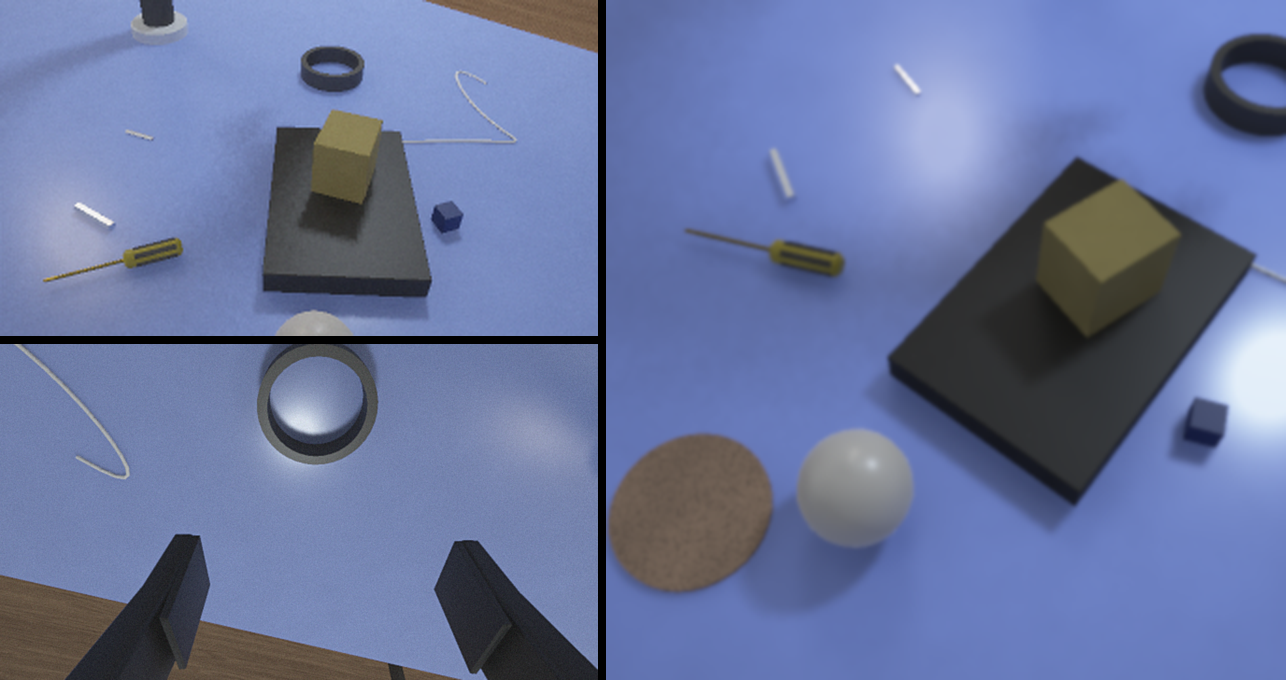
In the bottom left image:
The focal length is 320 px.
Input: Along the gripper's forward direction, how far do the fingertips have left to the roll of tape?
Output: 18.1 centimetres
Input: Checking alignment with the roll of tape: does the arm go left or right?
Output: Right
